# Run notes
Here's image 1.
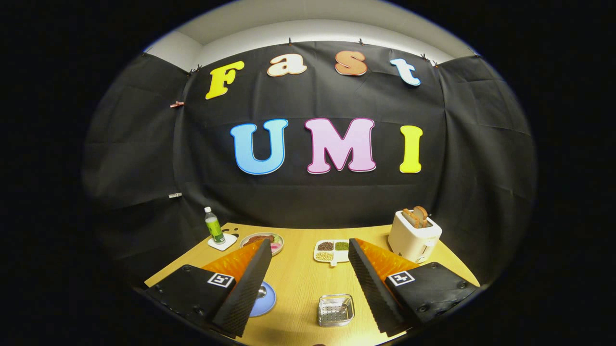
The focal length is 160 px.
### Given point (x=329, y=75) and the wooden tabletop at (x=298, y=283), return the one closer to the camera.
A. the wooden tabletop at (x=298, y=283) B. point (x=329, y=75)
A

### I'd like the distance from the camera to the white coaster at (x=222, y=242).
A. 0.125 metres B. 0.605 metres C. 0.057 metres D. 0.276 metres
B

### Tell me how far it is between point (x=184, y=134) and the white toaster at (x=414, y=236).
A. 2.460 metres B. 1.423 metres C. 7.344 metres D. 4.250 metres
B

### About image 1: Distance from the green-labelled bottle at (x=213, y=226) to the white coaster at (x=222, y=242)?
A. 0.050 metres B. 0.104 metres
B

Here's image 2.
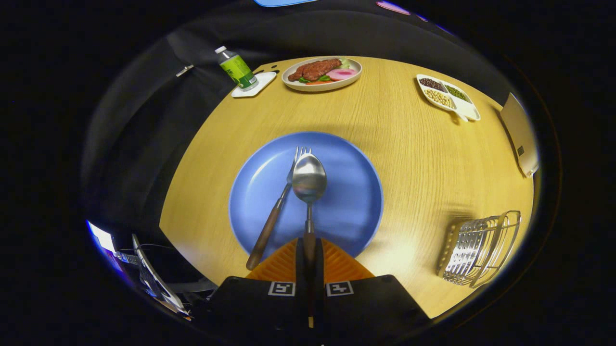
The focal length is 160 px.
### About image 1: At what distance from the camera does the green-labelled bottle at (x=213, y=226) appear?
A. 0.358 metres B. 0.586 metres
B

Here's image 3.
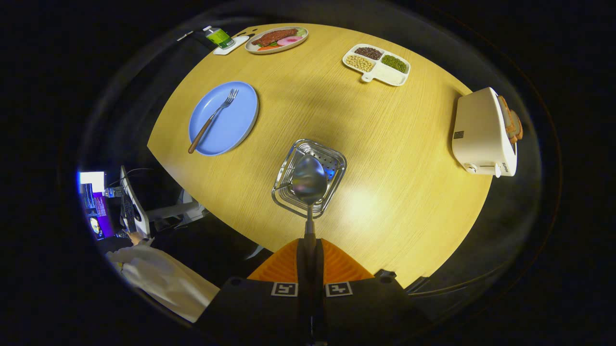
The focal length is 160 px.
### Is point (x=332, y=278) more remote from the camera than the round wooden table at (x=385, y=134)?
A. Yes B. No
B

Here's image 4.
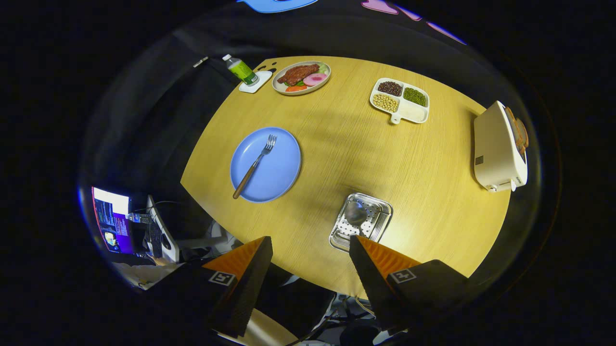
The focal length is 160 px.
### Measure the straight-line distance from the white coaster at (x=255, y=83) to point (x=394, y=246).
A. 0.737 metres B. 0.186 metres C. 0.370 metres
A

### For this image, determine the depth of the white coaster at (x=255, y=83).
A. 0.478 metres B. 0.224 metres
A

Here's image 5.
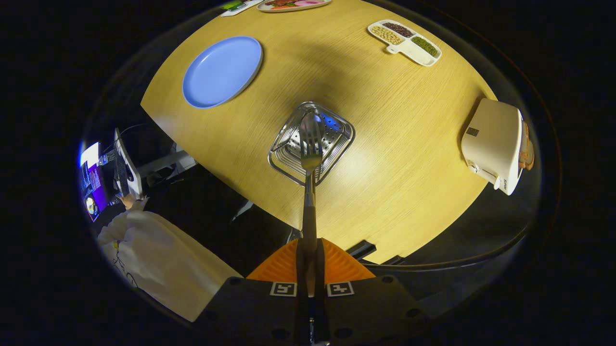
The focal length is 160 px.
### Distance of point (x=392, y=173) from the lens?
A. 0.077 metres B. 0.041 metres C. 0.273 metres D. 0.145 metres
C

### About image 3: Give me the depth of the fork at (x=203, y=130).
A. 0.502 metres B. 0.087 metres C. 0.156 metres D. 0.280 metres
D

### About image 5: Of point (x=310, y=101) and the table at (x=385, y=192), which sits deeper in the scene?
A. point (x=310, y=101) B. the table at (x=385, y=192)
B

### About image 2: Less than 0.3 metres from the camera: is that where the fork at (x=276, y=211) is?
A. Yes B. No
A

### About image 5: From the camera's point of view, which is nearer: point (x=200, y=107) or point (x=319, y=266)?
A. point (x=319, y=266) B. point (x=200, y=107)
A

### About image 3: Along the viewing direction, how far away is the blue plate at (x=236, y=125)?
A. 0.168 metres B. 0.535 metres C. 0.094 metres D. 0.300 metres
D

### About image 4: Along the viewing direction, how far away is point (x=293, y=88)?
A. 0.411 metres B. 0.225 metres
A

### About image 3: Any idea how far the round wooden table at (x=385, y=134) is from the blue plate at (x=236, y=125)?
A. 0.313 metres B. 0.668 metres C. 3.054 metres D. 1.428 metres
A

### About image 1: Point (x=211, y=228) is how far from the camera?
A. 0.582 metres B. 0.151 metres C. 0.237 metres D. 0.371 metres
A

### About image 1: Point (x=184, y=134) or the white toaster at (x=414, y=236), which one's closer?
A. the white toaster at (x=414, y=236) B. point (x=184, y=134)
A

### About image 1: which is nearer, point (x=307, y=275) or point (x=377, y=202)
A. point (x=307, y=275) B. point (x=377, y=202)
A

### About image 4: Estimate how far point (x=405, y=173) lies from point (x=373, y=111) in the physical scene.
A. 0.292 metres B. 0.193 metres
B

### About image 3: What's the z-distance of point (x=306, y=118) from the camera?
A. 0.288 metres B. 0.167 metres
A

